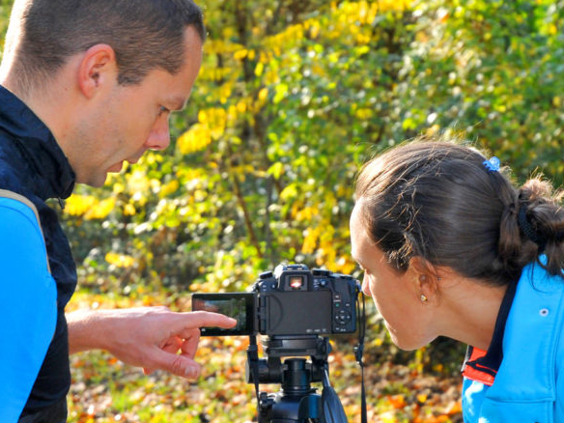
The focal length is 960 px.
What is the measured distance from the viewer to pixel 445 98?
6.61 m

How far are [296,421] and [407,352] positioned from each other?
16.7ft

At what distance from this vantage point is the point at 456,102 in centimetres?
630

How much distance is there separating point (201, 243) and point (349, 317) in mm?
7250

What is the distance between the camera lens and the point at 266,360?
9.35 feet

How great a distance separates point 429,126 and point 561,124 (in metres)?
0.83

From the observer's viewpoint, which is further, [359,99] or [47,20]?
[359,99]

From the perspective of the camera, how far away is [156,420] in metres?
6.76

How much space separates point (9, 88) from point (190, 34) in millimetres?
366

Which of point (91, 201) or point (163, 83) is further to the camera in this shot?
point (91, 201)

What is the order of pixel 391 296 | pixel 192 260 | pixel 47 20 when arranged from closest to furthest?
pixel 47 20 < pixel 391 296 < pixel 192 260

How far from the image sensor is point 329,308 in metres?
2.80

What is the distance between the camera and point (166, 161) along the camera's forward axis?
821 cm

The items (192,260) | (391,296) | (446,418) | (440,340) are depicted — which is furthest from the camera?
(192,260)

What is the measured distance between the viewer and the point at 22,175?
159 cm

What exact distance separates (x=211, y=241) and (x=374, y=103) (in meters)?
2.95

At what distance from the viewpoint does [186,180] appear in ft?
26.7

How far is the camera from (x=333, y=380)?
7463mm

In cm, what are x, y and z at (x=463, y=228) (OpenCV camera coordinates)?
(39, 4, 208)

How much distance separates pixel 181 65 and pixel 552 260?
0.88 m

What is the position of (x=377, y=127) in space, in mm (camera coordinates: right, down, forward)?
(700, -613, 7084)

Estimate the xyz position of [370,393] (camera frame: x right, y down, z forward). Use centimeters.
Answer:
(67, 137, 719)

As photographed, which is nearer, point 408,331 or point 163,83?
point 163,83
